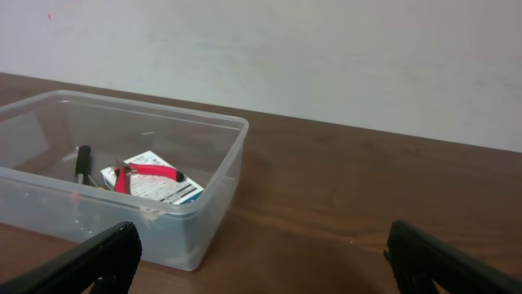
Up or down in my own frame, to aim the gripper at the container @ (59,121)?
down

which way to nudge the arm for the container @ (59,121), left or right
left

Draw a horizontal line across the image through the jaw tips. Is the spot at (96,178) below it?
no

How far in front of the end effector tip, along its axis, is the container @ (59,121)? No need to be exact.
approximately 31 centimeters

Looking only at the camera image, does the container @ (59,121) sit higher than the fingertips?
yes

